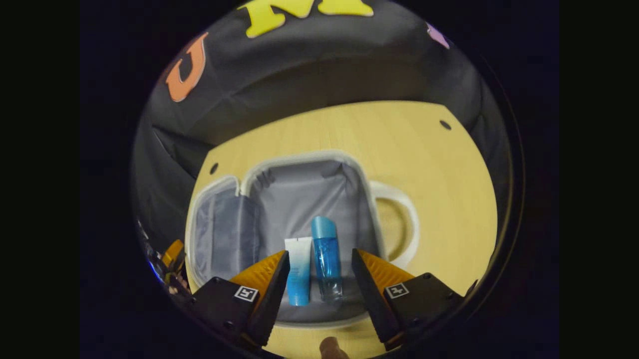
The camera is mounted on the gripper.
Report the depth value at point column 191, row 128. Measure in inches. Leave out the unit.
18.0
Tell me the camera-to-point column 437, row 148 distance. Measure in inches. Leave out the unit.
12.3
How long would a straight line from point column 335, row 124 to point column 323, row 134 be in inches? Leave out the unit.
2.1
